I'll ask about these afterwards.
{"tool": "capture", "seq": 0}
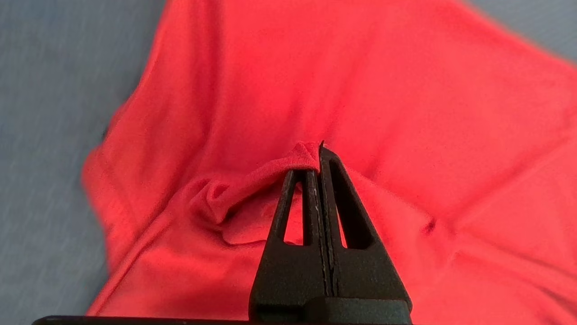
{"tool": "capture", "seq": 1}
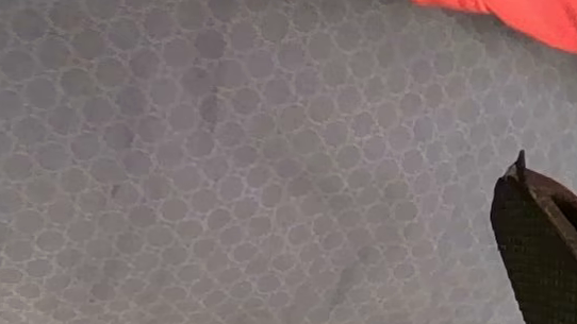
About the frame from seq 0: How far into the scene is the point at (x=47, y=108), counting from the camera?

13.9 cm

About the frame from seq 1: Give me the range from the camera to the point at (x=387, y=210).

20.8 cm

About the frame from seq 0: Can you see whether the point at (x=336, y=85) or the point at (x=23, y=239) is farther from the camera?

the point at (x=336, y=85)

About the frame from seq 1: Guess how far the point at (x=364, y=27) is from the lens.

18.0 cm

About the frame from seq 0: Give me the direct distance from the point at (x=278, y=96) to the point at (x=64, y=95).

11.4 cm

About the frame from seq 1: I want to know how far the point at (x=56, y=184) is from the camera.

15.1 cm

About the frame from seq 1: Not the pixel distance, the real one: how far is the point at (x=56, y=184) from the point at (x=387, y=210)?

9.9 cm

